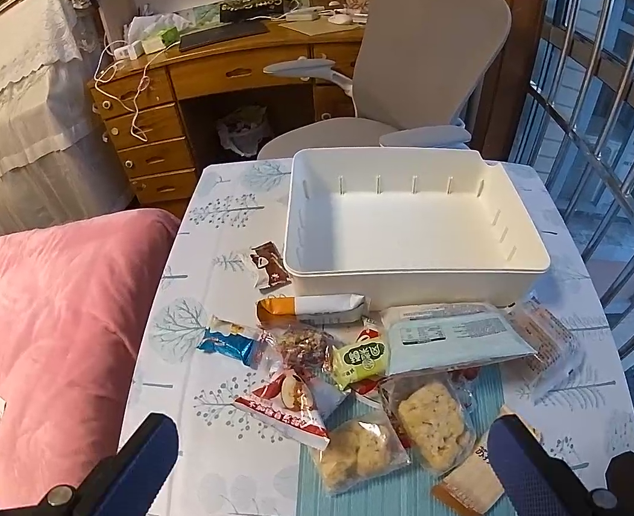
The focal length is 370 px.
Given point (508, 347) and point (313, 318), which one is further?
point (313, 318)

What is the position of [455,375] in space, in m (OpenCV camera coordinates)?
(0.171, 0.141, 0.418)

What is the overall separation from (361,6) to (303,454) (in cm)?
154.3

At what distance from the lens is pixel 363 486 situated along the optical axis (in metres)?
0.342

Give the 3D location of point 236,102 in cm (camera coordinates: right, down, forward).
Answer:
(-39.1, -77.1, 168.7)

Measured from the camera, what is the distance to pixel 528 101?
87.7 cm

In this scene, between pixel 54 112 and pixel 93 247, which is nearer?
pixel 93 247

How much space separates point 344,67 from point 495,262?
0.910m

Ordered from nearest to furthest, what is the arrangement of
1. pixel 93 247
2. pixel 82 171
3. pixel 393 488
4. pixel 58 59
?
pixel 393 488 < pixel 93 247 < pixel 58 59 < pixel 82 171

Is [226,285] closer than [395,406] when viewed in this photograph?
No

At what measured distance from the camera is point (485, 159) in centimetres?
107.3

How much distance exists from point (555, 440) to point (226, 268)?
20.43 inches

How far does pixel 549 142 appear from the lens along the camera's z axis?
2.872 feet

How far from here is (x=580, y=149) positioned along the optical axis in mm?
666

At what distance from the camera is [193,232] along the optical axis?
0.612 m

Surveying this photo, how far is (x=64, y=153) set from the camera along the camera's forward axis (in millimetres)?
1217

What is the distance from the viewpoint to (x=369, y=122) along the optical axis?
1.168 m

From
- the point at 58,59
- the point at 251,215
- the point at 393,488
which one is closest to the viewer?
the point at 393,488

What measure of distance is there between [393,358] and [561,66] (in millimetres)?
834

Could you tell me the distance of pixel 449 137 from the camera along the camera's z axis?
2.445 ft

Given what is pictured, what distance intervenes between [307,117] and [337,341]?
4.828ft

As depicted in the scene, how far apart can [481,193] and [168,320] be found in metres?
0.552

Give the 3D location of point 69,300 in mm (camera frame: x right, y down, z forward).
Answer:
(-555, 73, 697)
